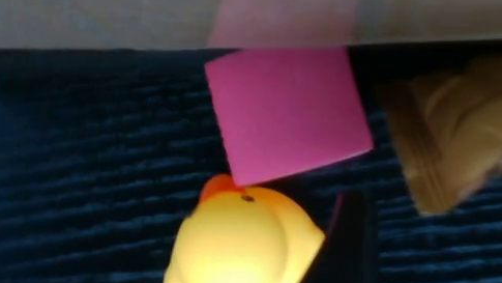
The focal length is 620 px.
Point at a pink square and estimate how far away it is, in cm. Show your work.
Location: (286, 109)
Edge pixels: (219, 125), (356, 89)
Apparent size = sqrt((356 - 219)**2 + (125 - 89)**2) = 142 px
True size ~ 3.6 cm
Distance = focal length * true size / apparent size = 620 * 3.6 / 142 = 15.7 cm
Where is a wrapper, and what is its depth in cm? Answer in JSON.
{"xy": [483, 119], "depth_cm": 16.0}
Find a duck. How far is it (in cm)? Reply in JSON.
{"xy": [239, 258], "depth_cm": 14.9}
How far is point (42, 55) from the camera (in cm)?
18.1
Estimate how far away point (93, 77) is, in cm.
19.3
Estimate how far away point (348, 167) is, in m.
0.189
